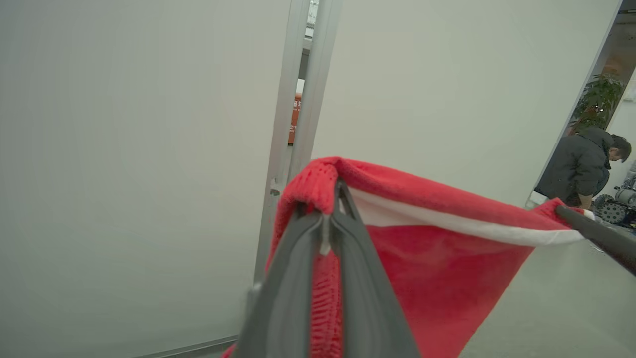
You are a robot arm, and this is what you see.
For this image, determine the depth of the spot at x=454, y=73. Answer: Approximately 0.516 metres
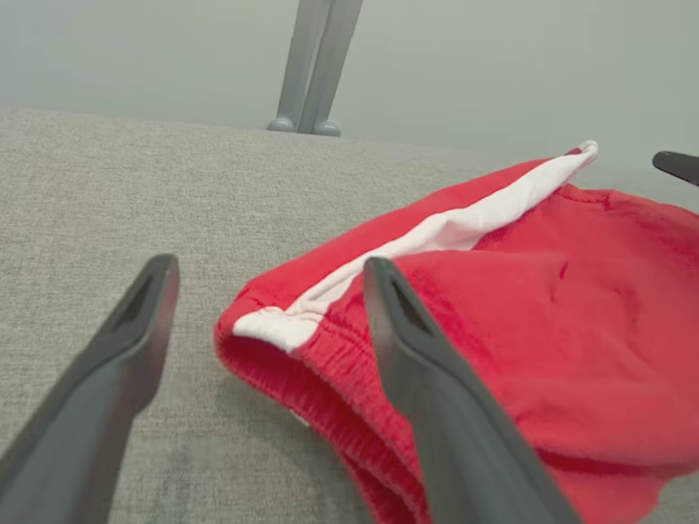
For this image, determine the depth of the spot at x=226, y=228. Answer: Approximately 0.233 metres
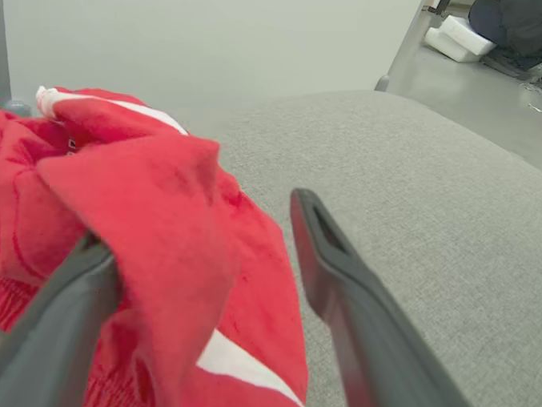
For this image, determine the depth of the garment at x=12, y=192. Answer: Approximately 0.112 metres
